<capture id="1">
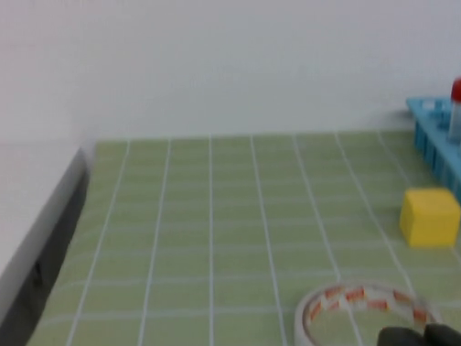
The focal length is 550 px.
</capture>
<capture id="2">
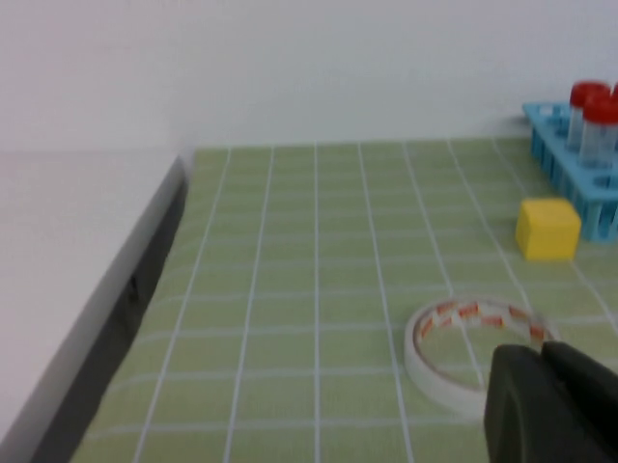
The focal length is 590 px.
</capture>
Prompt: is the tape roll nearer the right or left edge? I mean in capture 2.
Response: right

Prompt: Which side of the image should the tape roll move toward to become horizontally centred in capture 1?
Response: left

